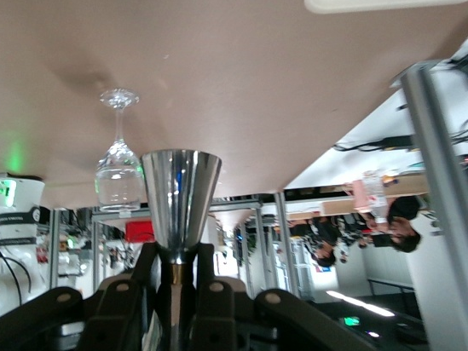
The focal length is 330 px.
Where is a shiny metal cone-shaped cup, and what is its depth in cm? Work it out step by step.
Position in the image: (181, 176)
Edge pixels: (181, 150), (181, 263)
Size in the image = 263 - 150 = 113 px
Physical size ~ 4.9 cm
Depth = focal length * physical size / size in the image = 330 * 4.9 / 113 = 14.3 cm
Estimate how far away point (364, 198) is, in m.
1.58
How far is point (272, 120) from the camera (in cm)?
75.6
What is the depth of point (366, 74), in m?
0.57
